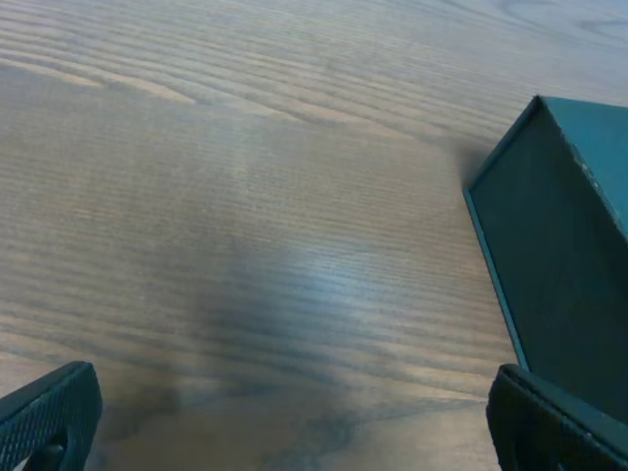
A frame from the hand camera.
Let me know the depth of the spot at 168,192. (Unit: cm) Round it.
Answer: 24 cm
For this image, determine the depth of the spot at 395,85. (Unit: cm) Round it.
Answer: 35 cm
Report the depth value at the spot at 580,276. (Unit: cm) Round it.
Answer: 20 cm
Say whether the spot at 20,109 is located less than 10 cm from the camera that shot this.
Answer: no
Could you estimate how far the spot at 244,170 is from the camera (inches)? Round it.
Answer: 10 in
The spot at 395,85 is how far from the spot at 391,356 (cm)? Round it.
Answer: 23 cm
